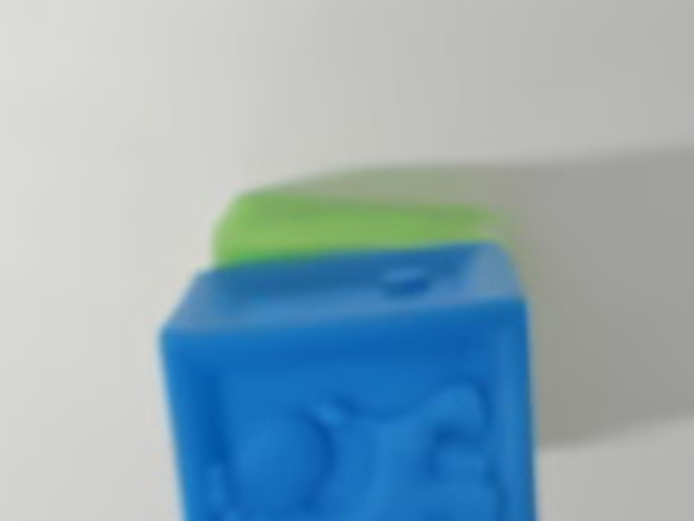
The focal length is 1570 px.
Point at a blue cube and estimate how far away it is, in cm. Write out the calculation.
Location: (351, 401)
Edges: (180, 467), (532, 433)
Size in pixels = √((532 - 180)² + (467 - 433)²) = 354 px
Real size ≈ 5.2 cm
Distance from the camera = focal length × real size / size in pixels = 1570 × 5.2 / 354 = 23.1 cm
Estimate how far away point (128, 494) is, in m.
0.342
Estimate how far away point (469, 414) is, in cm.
23.2
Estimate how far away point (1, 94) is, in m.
0.318
